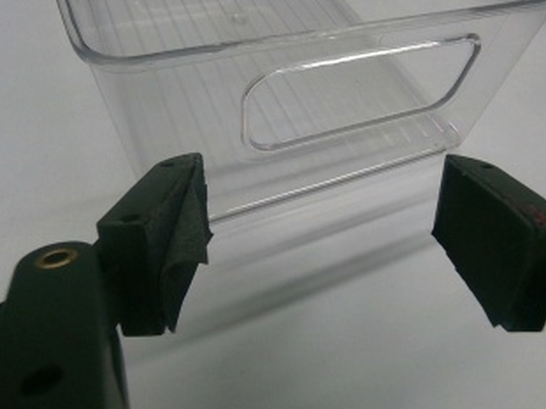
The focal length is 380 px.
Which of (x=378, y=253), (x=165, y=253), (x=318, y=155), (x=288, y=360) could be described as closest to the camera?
(x=165, y=253)

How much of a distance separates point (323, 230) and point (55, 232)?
0.10 metres

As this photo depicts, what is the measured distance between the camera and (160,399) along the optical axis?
4.65 inches

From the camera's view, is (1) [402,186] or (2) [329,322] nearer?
(2) [329,322]

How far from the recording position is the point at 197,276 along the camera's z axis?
14.0 cm

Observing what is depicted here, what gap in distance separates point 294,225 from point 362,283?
35mm

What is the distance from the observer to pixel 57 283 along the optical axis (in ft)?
0.22

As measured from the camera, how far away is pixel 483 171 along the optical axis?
8.9cm

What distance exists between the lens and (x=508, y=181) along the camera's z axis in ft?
0.28

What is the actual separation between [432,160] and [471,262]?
0.10 m

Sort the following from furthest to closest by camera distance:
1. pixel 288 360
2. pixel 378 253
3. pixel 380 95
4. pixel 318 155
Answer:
pixel 380 95 → pixel 318 155 → pixel 378 253 → pixel 288 360

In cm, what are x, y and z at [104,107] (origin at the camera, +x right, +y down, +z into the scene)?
(-7.8, -4.5, 18.4)

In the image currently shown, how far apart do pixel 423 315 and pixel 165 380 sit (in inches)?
3.62

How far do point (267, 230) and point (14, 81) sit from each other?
14.4 centimetres

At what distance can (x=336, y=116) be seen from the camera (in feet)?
0.62

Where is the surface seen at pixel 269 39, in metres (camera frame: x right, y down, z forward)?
(-0.001, -0.039, 0.090)

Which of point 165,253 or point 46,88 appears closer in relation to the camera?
point 165,253

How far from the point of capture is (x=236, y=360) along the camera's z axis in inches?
4.93

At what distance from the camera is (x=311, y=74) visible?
0.680 feet

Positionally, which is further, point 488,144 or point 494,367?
point 488,144

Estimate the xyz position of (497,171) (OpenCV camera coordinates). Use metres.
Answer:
(0.056, -0.008, 0.089)

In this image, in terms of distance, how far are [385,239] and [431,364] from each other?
5.0 cm

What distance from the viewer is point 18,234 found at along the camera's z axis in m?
0.15
